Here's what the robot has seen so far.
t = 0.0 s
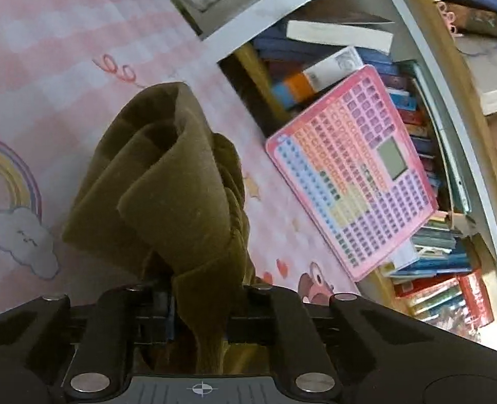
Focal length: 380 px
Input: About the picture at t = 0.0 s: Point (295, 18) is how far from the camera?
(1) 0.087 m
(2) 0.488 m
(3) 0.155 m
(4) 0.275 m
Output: (2) 0.488 m
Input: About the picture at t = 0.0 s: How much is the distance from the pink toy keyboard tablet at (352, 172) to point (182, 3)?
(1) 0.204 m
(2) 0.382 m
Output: (2) 0.382 m
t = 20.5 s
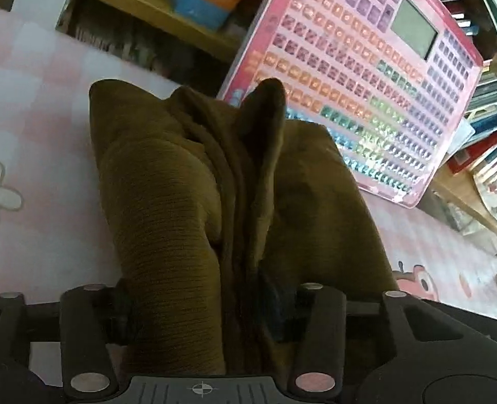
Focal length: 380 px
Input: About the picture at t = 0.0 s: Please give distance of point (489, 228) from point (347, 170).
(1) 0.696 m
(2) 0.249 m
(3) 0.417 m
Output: (3) 0.417 m
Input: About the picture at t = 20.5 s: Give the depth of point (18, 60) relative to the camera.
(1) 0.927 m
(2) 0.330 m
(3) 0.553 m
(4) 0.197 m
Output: (4) 0.197 m
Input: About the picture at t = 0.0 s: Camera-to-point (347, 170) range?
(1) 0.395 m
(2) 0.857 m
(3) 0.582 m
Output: (3) 0.582 m
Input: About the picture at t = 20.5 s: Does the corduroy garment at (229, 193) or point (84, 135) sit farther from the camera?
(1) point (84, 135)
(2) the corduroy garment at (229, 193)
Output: (1) point (84, 135)
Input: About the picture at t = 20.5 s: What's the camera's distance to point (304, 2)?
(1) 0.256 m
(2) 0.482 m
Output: (1) 0.256 m
